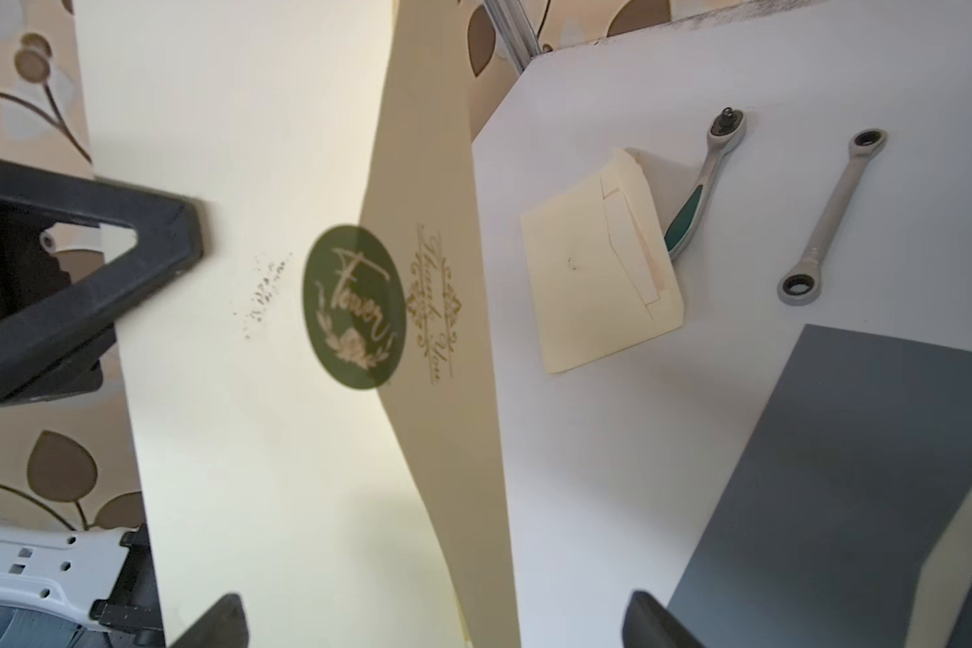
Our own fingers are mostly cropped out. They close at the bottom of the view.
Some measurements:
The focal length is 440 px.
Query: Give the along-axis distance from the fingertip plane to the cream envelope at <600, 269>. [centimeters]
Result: 33.5 cm
